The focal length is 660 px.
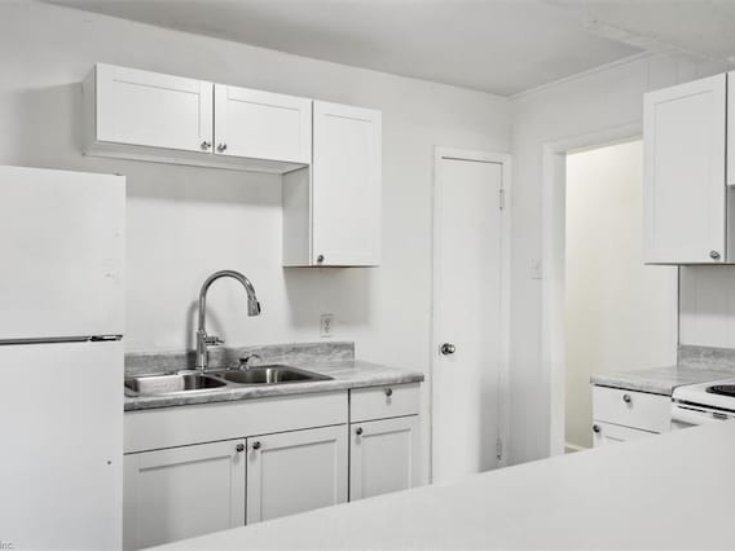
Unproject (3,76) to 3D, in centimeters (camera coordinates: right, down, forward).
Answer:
(-150, -82, 273)

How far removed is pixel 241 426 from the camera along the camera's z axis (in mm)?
2578

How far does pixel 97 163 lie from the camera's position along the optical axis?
2.91m

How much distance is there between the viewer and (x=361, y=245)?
324cm

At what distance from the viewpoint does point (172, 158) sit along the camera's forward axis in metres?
2.97

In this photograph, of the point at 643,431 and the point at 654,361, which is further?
the point at 654,361

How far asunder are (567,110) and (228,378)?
7.88 feet

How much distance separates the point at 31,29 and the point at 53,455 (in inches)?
70.3

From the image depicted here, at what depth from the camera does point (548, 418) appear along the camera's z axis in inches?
151

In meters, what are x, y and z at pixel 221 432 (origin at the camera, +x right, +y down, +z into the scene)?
(-0.56, 0.60, 2.54)

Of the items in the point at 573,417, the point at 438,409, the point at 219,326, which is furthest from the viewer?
the point at 573,417

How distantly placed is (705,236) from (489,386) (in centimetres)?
170

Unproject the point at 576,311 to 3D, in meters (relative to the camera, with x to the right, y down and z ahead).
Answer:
(1.53, 0.26, 4.76)

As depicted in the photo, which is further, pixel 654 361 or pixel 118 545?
pixel 654 361

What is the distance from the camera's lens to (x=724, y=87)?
266 cm

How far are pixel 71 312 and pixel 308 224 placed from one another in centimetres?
124

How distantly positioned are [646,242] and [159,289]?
7.34ft

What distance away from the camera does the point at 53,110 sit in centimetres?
282

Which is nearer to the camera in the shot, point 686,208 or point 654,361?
point 686,208

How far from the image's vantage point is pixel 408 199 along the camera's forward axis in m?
3.76

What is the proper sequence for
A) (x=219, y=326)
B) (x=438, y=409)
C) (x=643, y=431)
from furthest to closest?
(x=438, y=409), (x=219, y=326), (x=643, y=431)

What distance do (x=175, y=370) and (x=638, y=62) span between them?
276 centimetres

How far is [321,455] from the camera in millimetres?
2769
